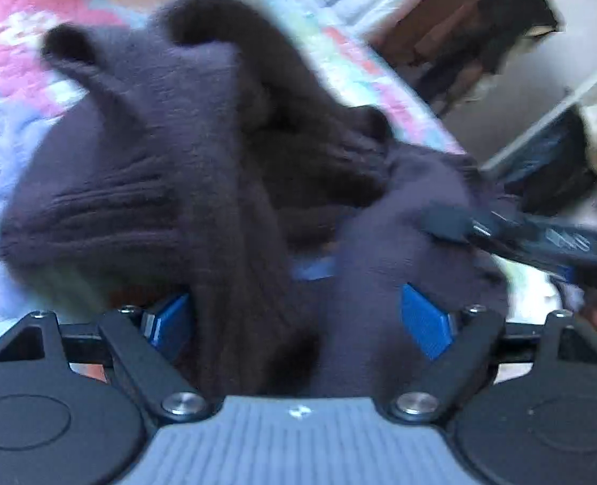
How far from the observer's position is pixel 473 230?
241 millimetres

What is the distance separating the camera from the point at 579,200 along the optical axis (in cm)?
133.6

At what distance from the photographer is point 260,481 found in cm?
5.0

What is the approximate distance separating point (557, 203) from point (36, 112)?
1655 mm

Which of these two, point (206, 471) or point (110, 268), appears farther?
point (110, 268)

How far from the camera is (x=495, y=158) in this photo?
4.701 feet

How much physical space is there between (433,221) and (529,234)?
0.07 metres

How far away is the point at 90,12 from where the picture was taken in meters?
0.28

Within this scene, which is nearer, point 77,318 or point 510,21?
point 77,318

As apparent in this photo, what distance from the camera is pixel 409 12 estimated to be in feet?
3.71

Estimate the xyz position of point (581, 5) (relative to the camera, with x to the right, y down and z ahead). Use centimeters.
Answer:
(122.5, -97.2, 116.0)

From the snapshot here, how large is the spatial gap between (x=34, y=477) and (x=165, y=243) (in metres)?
0.10

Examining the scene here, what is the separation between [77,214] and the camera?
131 millimetres

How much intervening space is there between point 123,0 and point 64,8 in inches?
3.26

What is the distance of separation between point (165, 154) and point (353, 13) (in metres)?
1.29

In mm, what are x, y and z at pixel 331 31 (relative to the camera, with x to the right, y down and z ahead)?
(73, -456, 783)

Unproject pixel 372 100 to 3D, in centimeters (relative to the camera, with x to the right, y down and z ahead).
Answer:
(13.2, -25.0, 67.0)

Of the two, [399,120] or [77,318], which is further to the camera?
[399,120]

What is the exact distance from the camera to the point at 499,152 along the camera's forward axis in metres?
1.42

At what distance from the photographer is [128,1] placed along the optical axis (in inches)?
12.75

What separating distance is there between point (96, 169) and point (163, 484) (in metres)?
0.12

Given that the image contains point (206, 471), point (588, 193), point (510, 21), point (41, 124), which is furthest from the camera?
point (588, 193)

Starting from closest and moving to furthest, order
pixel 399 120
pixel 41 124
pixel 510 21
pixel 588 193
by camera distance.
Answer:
pixel 41 124, pixel 399 120, pixel 510 21, pixel 588 193
